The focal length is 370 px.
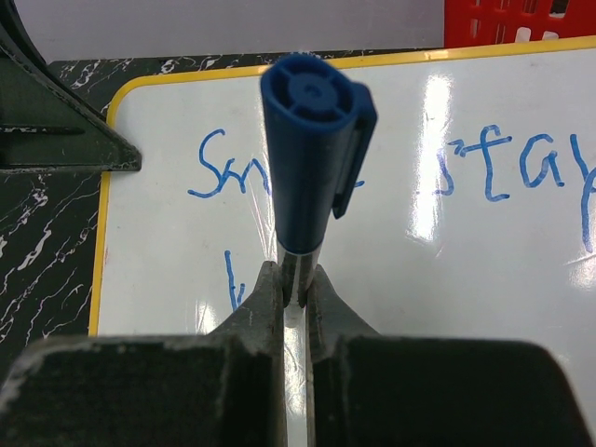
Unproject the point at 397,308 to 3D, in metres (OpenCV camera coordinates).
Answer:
(0.048, 0.041, 0.182)

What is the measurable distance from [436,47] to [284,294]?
1.725ft

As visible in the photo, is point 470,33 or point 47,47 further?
point 47,47

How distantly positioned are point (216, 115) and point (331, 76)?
18.6 centimetres

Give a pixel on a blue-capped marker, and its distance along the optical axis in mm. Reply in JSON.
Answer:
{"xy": [308, 159], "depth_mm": 53}

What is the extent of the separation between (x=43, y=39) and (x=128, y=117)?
619 millimetres

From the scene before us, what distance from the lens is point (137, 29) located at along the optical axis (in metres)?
0.601

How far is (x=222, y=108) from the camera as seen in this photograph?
0.721ft

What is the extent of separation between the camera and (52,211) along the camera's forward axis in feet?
1.403

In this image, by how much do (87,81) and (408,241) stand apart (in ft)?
2.162

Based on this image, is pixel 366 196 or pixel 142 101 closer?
pixel 366 196

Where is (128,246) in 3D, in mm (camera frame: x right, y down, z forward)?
(-108, 12, 228)

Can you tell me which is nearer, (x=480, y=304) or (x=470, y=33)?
(x=480, y=304)

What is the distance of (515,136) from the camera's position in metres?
0.177

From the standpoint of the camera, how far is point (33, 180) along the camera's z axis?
1.543ft

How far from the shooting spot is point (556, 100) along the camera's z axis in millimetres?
174

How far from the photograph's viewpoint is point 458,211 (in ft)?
0.592

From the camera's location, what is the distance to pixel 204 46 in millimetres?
599
